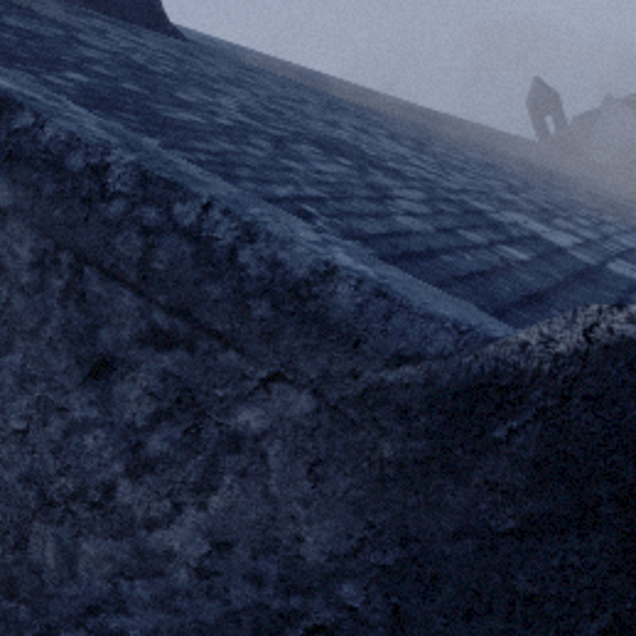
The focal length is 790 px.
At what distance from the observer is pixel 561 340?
1742mm

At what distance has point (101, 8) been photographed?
10.3 m

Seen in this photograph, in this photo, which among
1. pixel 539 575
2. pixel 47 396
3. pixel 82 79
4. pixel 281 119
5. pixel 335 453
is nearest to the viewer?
pixel 539 575

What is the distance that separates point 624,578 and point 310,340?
0.95 m

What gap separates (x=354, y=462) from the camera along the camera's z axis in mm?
2000

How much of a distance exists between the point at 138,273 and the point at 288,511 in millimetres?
792

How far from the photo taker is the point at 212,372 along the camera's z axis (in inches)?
86.9

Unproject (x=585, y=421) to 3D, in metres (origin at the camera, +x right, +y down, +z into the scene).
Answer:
(0.60, 0.23, 1.68)

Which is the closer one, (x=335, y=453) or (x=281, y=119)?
(x=335, y=453)

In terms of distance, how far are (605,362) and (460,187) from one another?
576cm

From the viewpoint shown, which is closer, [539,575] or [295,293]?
[539,575]

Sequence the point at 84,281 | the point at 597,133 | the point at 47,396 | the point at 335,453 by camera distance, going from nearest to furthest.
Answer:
the point at 335,453, the point at 84,281, the point at 47,396, the point at 597,133

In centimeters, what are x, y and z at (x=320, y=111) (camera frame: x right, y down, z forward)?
(7, -225, 873)

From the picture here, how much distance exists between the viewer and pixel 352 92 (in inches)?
735

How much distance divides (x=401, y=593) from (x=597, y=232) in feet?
23.6

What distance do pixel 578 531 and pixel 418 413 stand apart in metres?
0.46

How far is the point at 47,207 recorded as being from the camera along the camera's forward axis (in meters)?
2.44

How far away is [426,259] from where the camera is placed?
388cm

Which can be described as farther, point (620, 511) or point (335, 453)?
point (335, 453)

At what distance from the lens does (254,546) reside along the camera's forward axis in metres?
2.23

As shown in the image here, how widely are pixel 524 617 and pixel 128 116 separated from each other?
3.45 m

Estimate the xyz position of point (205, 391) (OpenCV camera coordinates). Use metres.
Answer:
(-0.31, 0.21, 2.23)

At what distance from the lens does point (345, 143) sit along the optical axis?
694 cm
